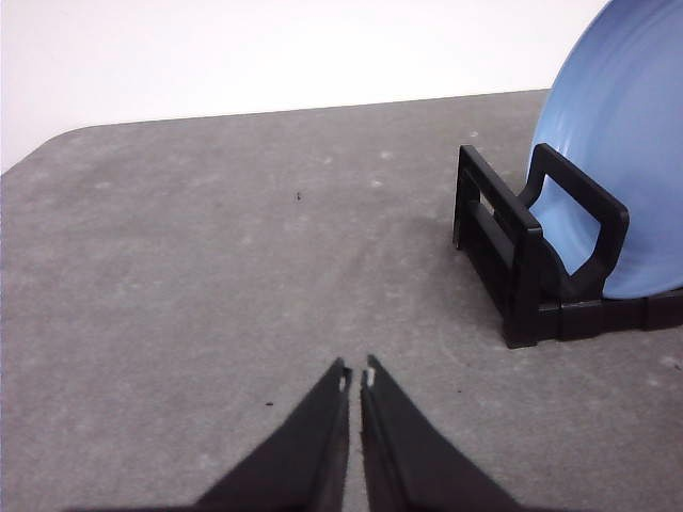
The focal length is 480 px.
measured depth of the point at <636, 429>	0.232 meters
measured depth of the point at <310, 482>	0.072 meters
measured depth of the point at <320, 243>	0.393 meters
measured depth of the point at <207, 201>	0.473 meters
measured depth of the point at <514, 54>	0.683 meters
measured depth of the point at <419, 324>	0.304 meters
